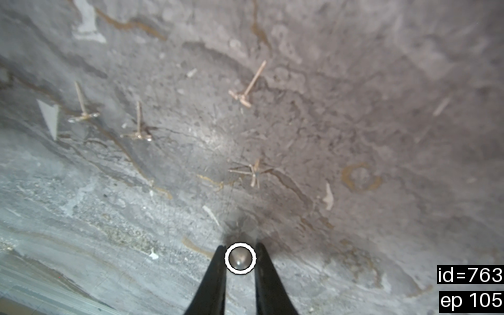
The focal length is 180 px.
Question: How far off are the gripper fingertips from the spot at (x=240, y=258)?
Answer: 0.8 cm

